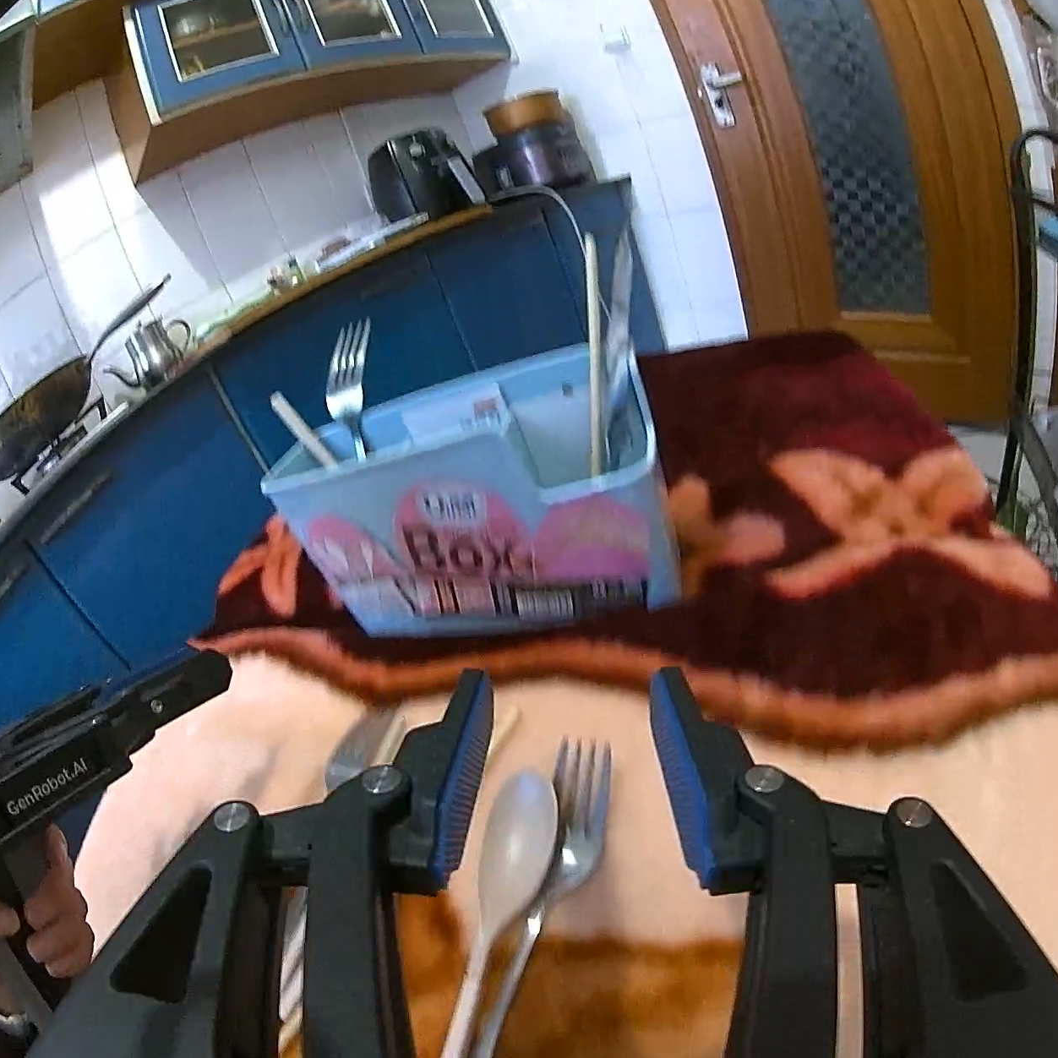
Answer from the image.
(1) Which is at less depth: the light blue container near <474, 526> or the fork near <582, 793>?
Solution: the fork
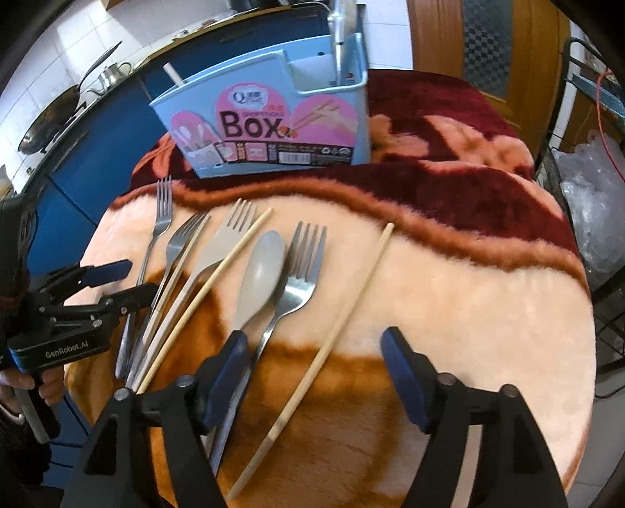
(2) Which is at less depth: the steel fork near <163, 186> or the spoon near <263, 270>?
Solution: the spoon
